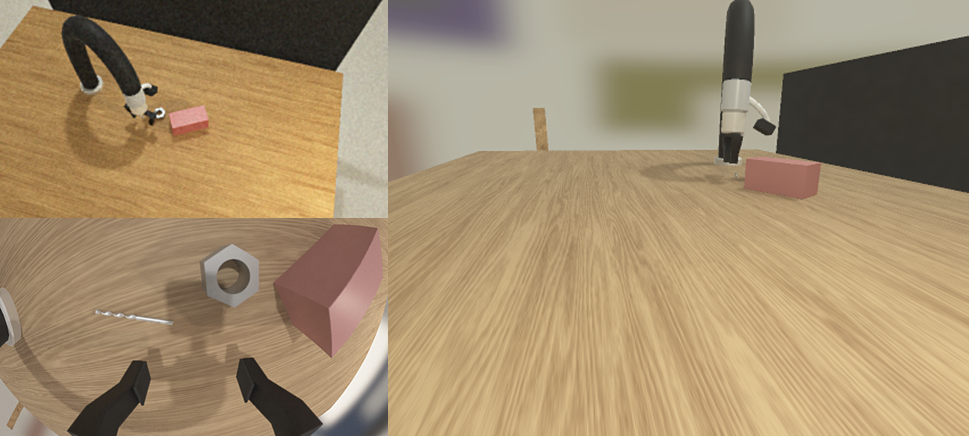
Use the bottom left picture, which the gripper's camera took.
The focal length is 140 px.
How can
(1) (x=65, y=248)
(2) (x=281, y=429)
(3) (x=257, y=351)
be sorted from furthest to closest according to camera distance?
(3) (x=257, y=351) → (1) (x=65, y=248) → (2) (x=281, y=429)

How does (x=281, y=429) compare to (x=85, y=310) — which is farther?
(x=85, y=310)

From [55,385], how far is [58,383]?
1.7cm

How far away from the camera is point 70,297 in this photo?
0.10 m

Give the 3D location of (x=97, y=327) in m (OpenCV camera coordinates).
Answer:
(-0.091, 0.000, 0.116)

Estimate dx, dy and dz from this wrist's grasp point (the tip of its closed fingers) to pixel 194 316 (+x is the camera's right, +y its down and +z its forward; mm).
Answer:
(0, -39, 24)

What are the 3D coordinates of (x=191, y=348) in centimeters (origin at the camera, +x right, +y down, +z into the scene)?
(-0.3, 2.1, 13.8)

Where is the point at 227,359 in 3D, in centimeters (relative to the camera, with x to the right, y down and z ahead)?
(3.6, 3.5, 15.0)

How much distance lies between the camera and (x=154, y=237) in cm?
8.9

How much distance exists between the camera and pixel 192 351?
5.50 inches

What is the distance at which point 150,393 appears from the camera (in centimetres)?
16.6

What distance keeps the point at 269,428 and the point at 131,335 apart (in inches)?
17.96

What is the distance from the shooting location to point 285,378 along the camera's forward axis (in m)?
0.19

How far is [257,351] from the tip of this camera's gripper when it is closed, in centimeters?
8.9

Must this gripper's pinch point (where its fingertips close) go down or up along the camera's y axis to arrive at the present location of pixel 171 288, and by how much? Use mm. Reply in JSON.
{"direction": "up", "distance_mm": 60}

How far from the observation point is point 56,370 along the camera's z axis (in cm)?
13.6

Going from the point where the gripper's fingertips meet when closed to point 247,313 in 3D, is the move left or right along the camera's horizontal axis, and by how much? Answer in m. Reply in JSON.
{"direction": "right", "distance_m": 0.050}

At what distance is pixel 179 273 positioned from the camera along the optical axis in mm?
104

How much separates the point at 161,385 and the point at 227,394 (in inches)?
3.65

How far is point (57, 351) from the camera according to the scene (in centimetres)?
12.3

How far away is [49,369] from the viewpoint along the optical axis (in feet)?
0.44

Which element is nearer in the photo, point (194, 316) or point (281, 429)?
point (281, 429)

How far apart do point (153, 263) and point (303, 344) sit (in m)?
0.20

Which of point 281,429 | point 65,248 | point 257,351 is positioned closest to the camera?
point 281,429

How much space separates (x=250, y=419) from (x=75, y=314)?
0.34m

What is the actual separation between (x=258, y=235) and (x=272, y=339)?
109 millimetres
